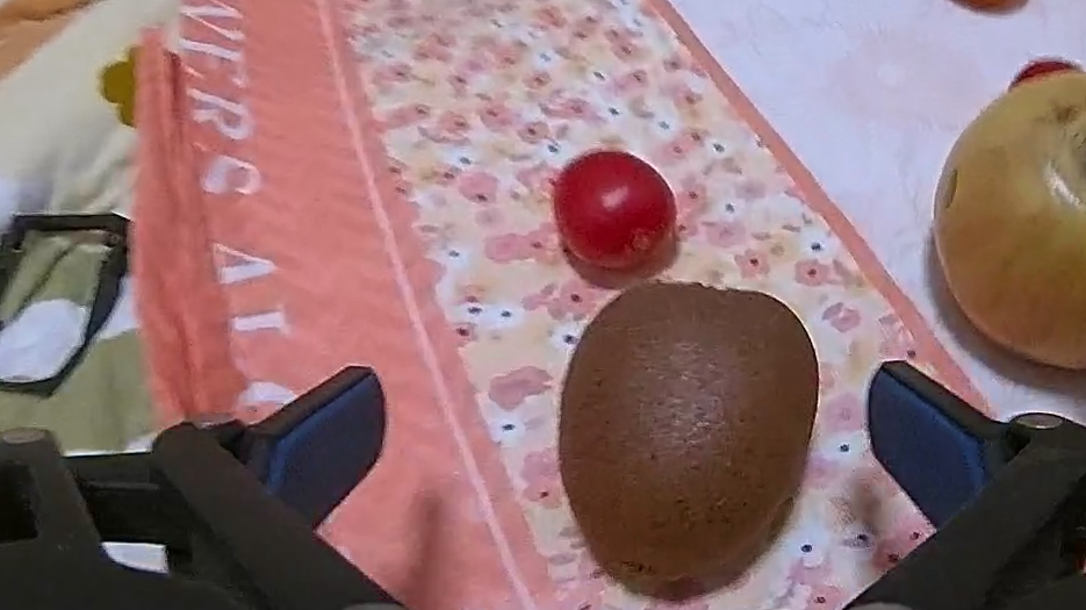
Which of the pink floral cloth and the brown kiwi is at the front, depth-wise? Answer in a sentence.
Between the brown kiwi and the pink floral cloth, the nearer to the camera turns out to be the brown kiwi.
how wide would u say the small red fruit is
I need it in cm. Answer in a sentence.
A gripper closing on the small red fruit needs an opening of about 3.1 cm.
Find the real distance, not the image one, between the black clip at pixel (43,300) and the small red fruit at pixel (616,208). I need it in cm. Answer in a sentence.
The Euclidean distance from the black clip to the small red fruit measures 46.9 cm.
